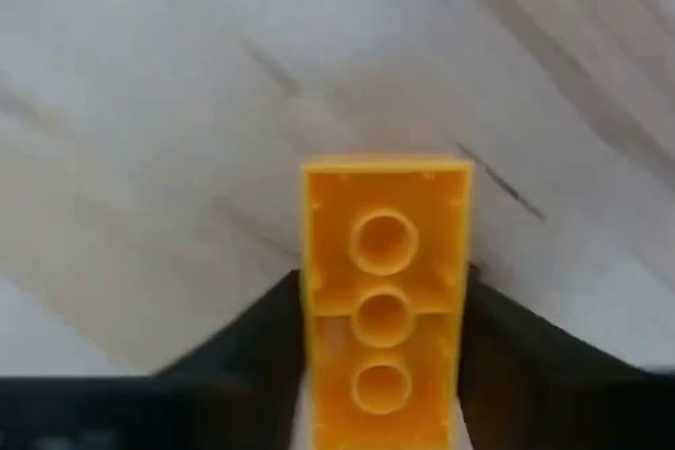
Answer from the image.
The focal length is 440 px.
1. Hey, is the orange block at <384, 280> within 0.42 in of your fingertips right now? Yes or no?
no
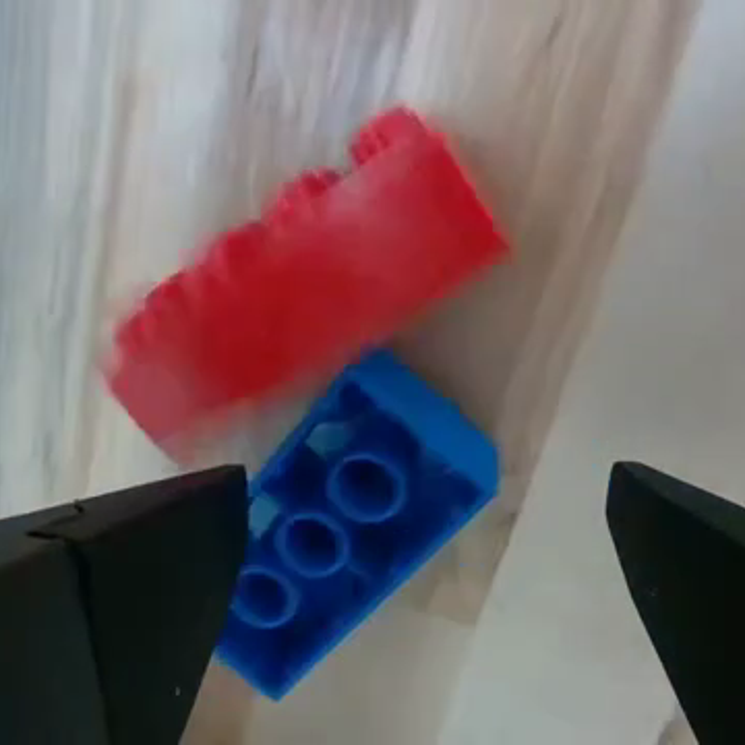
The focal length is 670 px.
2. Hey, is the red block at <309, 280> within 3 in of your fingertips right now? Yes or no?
yes
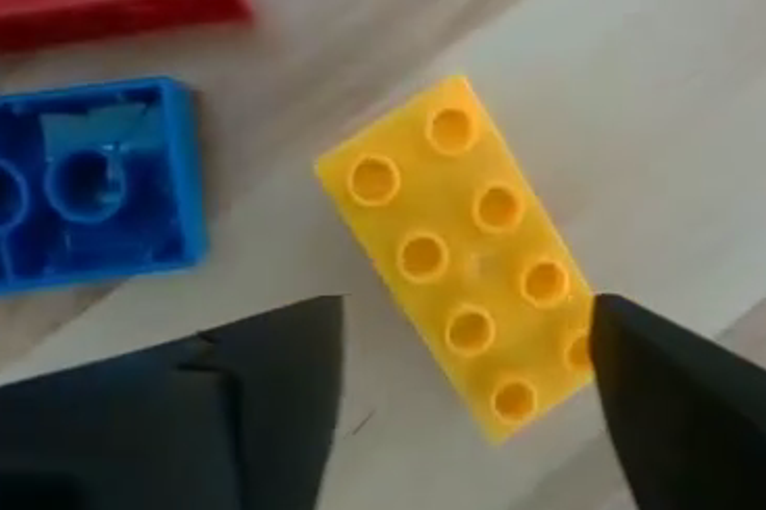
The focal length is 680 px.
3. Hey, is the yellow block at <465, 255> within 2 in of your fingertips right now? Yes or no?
yes
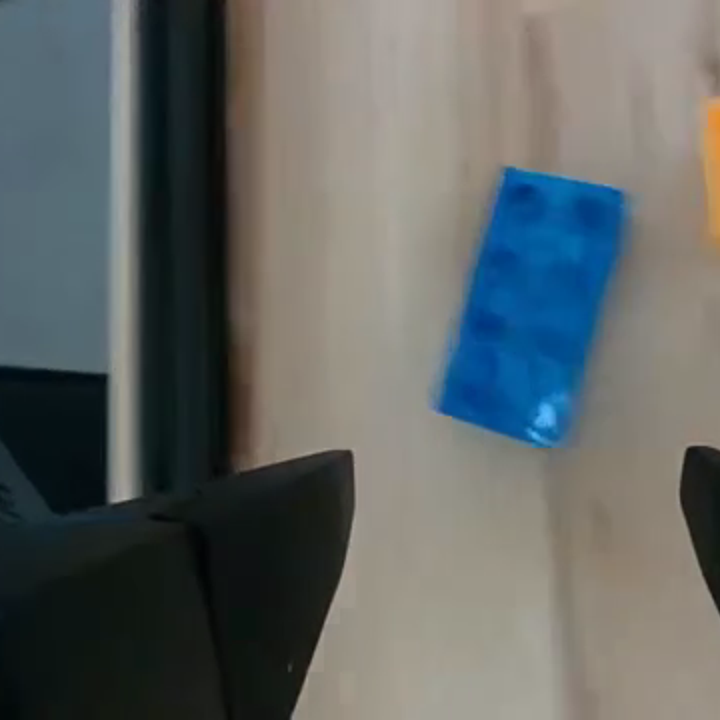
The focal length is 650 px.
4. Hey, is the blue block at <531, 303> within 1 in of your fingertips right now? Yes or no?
no
